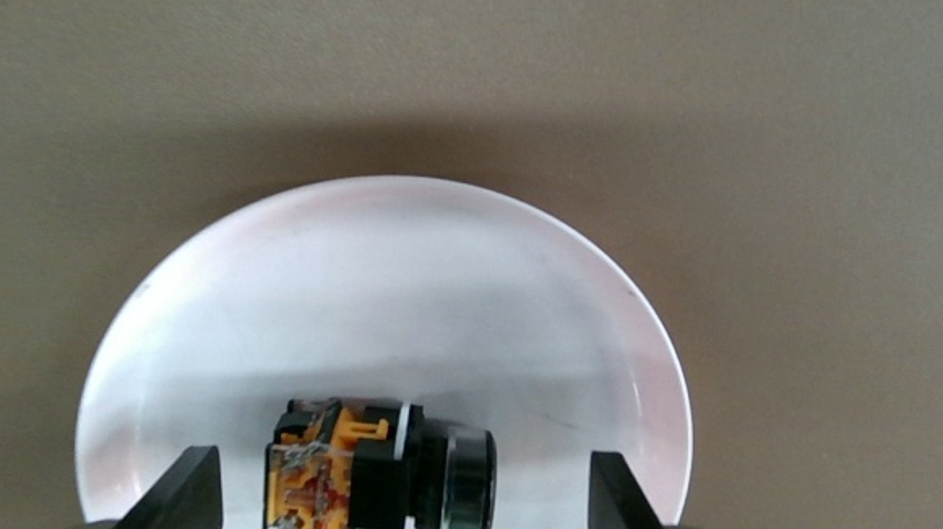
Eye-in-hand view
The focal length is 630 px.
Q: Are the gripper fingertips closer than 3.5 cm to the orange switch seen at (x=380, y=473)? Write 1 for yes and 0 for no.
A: 1
